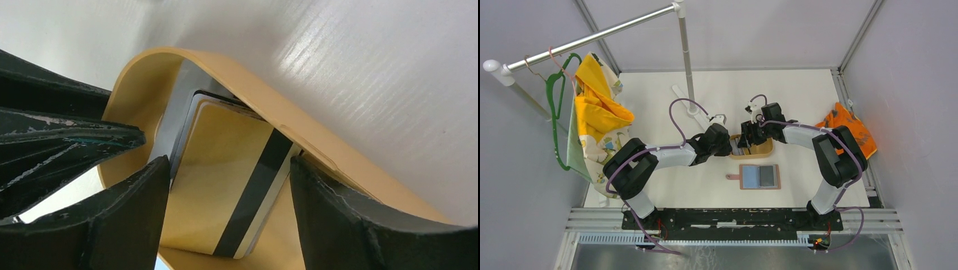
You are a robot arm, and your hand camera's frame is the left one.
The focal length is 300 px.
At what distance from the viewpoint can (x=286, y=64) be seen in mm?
152

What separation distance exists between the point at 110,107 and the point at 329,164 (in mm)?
117

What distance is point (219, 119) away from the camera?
135mm

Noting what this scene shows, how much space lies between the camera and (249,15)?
6.11 inches

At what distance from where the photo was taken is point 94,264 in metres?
0.068

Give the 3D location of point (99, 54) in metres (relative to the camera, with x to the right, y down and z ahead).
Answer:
(-0.102, -0.059, 0.213)

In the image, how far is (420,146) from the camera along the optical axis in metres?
0.132

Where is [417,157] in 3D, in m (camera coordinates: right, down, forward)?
(0.079, 0.010, 0.133)

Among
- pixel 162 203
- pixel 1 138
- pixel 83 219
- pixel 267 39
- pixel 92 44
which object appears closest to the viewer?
pixel 83 219

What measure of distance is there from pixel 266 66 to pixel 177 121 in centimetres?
5.7

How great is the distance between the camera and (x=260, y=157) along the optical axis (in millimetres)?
147

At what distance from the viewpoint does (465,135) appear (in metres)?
0.124

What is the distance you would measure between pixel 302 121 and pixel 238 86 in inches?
1.34

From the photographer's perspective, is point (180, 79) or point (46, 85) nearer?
point (46, 85)

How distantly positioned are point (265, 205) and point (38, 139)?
112 mm

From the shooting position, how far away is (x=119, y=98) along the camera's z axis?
16.0cm

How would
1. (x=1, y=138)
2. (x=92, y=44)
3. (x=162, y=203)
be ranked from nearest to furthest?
(x=1, y=138) < (x=162, y=203) < (x=92, y=44)

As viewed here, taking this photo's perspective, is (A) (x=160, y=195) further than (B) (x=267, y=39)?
No

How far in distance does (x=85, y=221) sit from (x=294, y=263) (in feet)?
0.423

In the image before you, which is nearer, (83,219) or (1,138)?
(83,219)

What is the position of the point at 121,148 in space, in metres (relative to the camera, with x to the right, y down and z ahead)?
(-0.064, 0.008, 0.160)

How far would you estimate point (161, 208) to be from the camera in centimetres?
12.9
